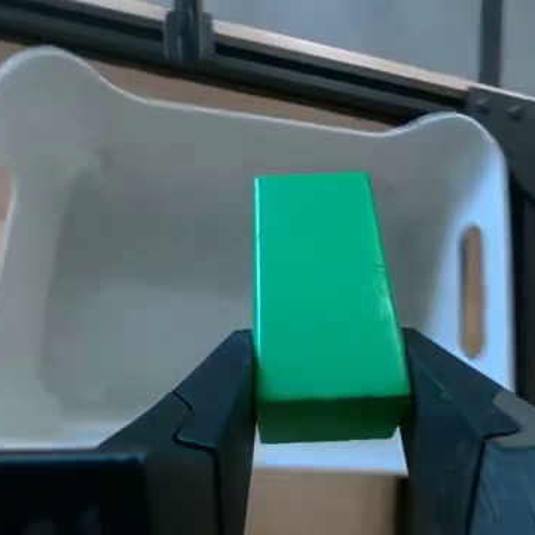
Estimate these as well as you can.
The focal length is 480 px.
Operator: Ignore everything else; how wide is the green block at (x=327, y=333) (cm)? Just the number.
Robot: 2.9
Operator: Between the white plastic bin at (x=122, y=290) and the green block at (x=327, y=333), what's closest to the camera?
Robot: green block
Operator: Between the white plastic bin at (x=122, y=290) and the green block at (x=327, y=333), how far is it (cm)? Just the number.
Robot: 16.5
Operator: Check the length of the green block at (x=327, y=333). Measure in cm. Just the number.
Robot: 6.2
